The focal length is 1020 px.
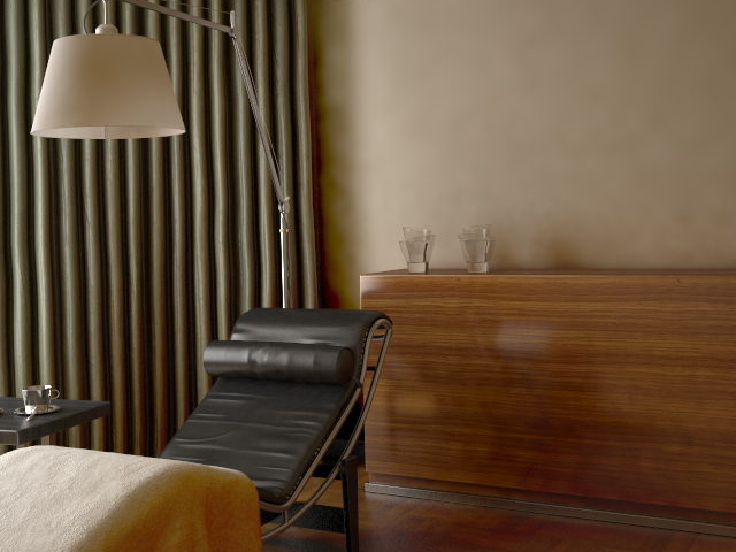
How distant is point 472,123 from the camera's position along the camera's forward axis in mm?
4400

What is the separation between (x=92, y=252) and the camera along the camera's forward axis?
14.1ft

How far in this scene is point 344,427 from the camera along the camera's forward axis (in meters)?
4.81

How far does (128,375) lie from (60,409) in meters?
1.03

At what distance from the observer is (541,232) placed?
4290mm

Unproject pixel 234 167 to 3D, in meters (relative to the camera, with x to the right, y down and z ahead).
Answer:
(-0.60, -0.49, 4.51)

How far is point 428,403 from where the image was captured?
13.5 feet

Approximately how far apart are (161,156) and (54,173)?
46 cm

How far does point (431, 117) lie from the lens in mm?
4487

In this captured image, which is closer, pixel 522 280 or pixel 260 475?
pixel 260 475

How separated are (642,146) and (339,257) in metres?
1.47

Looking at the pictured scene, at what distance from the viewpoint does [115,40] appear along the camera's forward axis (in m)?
2.82

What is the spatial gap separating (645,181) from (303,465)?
1.84m

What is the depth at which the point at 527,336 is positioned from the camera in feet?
12.7

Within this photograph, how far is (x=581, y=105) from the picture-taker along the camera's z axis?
4.17 m

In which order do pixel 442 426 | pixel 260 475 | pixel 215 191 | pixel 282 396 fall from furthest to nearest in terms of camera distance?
pixel 215 191 → pixel 442 426 → pixel 282 396 → pixel 260 475

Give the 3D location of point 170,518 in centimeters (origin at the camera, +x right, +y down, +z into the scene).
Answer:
(-50, 60, 259)

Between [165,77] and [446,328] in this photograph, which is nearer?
[165,77]

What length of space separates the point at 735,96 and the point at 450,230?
4.26ft

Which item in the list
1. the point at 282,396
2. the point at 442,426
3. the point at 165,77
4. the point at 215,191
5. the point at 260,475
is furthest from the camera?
the point at 215,191

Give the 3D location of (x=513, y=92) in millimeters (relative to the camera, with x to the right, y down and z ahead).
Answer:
(620, -782, 4300)

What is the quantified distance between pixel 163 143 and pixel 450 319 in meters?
1.51

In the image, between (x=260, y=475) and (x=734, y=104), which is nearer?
(x=260, y=475)
